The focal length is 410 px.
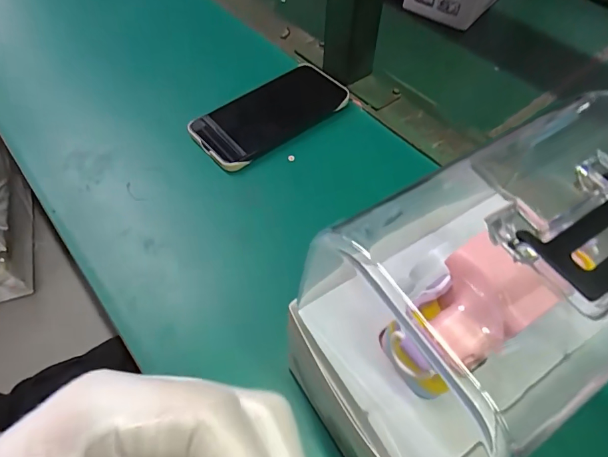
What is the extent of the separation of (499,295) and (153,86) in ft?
3.650

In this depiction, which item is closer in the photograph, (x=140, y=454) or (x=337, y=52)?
(x=140, y=454)

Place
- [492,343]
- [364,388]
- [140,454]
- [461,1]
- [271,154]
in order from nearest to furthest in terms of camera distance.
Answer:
[140,454], [492,343], [364,388], [271,154], [461,1]

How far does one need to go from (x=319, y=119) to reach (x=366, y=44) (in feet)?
0.296

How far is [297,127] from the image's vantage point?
419 millimetres

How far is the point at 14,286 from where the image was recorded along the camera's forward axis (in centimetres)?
109.7

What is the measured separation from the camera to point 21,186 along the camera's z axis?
3.882 feet

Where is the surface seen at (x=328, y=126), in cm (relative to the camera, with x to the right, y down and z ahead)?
(2.5, -10.3, 41.7)

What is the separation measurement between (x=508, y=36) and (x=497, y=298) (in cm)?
60.5

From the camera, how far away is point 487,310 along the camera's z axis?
0.155m

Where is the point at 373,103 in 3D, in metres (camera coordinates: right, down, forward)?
(0.073, -0.130, 0.431)

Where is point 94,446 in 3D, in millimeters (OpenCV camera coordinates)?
(-57, 59, 113)

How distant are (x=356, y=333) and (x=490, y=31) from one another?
567mm

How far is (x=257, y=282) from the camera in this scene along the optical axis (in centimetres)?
47.5

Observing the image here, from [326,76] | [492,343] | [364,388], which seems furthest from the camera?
[326,76]

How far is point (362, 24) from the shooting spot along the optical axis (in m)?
0.398

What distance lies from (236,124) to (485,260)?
1.043ft

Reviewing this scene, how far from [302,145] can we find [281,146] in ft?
0.067

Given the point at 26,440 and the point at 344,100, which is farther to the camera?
the point at 344,100

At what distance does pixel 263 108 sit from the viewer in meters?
0.425

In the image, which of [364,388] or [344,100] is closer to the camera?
[364,388]

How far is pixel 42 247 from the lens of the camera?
121.9 centimetres

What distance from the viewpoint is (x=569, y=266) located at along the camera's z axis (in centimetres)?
11.3
